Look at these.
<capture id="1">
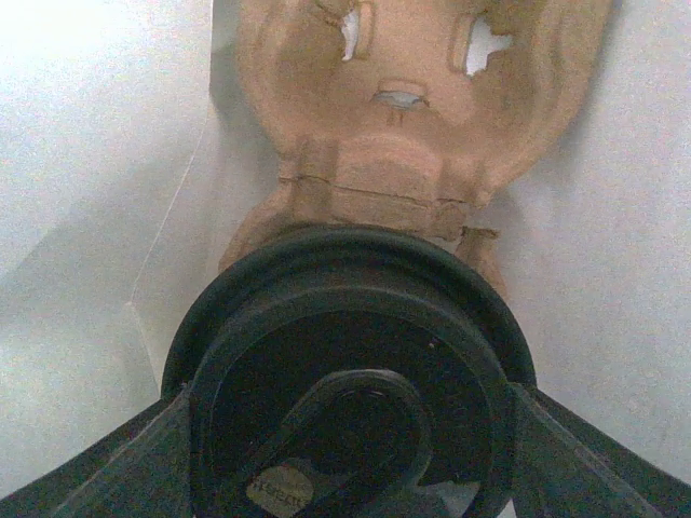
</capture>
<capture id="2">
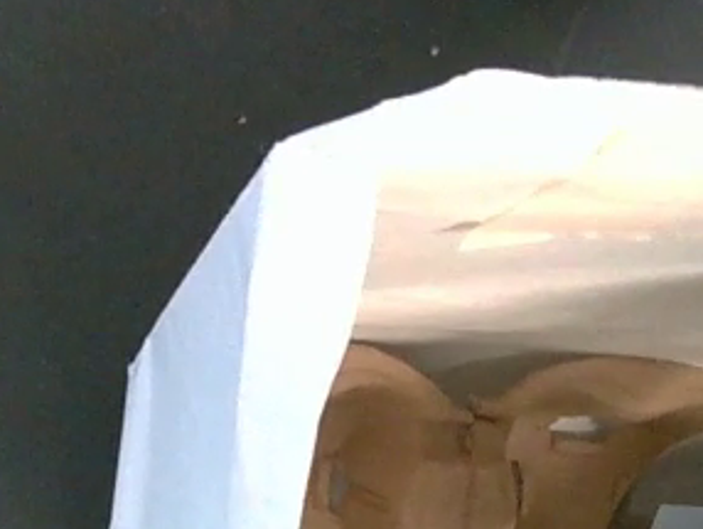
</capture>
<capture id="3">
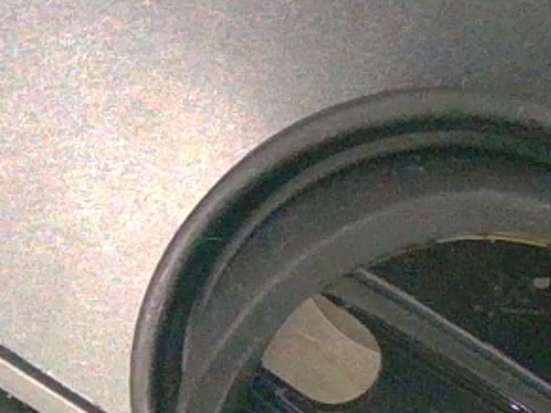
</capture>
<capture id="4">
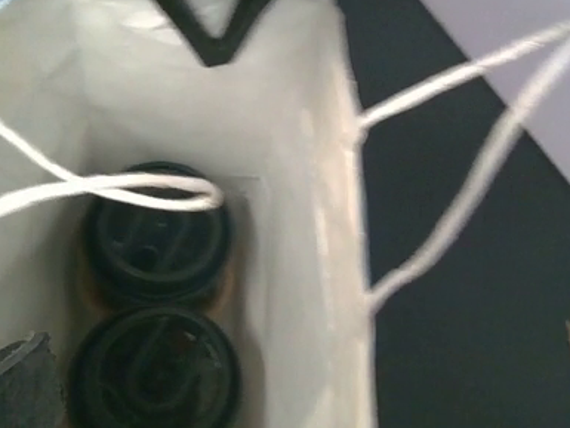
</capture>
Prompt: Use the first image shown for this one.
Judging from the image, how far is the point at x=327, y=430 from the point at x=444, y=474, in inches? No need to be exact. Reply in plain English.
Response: Estimated: 1 inch.

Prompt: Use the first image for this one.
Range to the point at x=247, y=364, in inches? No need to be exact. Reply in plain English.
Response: It's 3 inches away.

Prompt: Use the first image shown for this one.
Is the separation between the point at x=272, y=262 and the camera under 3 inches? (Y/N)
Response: N.

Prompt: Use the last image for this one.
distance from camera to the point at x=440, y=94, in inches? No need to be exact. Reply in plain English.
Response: 26 inches or so.

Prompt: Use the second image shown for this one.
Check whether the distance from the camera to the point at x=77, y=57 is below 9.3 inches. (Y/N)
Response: N.

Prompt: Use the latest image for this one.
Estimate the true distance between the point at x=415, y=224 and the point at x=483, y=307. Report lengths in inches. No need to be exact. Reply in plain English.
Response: 4 inches or so.

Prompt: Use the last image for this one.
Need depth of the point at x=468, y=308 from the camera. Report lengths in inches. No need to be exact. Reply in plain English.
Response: It's 21 inches away.

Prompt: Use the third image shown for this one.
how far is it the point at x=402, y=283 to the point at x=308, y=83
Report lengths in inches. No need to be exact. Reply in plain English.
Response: roughly 4 inches

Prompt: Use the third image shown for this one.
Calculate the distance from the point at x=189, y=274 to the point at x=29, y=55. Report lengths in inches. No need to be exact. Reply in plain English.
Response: roughly 5 inches

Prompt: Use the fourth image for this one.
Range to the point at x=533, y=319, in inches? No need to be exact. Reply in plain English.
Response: It's roughly 21 inches from the lens.

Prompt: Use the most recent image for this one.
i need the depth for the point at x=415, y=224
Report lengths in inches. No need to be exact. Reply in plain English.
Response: I'd say 22 inches.

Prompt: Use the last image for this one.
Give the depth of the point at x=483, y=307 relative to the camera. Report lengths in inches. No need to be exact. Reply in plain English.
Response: The camera is 21 inches from the point at x=483, y=307.

